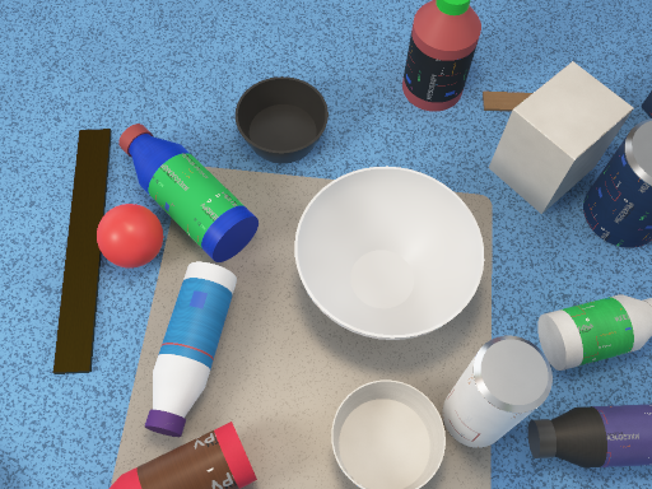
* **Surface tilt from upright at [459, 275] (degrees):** 35
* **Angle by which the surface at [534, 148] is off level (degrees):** 90
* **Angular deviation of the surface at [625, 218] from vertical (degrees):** 0
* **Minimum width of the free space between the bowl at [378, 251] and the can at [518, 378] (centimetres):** 3.8
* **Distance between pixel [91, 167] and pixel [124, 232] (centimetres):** 12.3
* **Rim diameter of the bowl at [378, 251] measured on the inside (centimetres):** 15.2
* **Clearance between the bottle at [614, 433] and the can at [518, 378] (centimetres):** 1.5
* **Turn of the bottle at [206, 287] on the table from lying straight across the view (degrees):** 78
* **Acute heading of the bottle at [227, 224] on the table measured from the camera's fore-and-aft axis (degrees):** 46
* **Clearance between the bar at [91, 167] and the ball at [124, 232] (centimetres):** 1.4
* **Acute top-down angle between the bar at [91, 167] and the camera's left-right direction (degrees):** 87
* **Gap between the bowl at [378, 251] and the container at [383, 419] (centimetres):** 3.2
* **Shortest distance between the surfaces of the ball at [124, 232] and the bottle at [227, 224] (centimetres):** 1.0
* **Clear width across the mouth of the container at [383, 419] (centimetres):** 8.6
